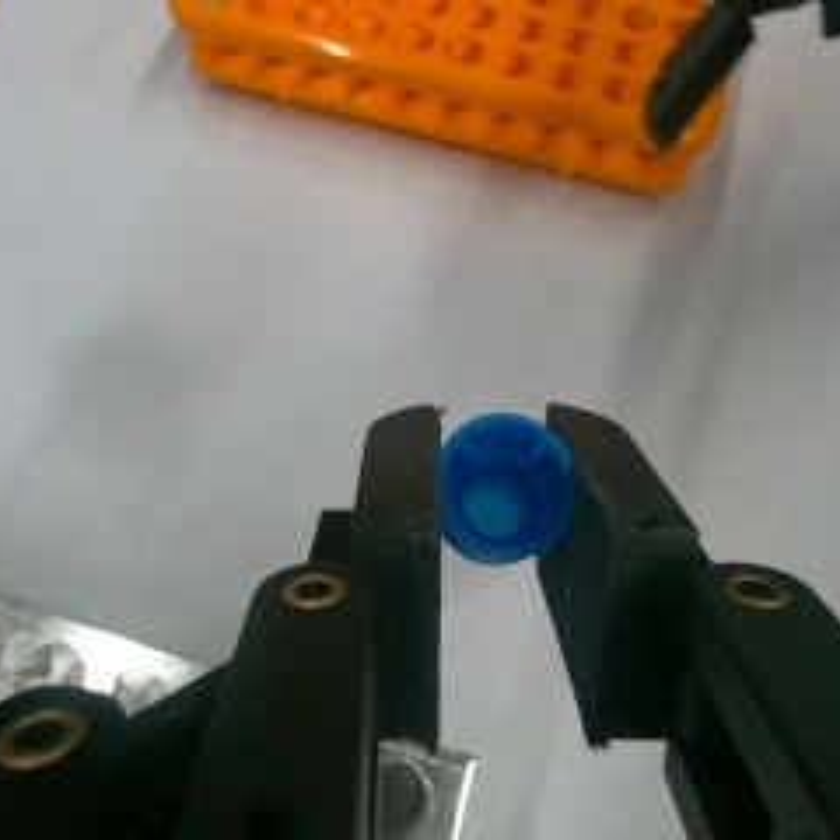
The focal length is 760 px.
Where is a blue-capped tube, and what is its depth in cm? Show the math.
Location: (509, 484)
Opposite edges: (507, 414), (507, 561)
Size in pixels = 561 - 414 = 147 px
Actual size: about 1.8 cm
Depth = focal length * actual size / size in pixels = 760 * 1.8 / 147 = 9.3 cm
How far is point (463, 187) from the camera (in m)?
0.352
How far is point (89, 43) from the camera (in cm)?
38.0
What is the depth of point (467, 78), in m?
0.318
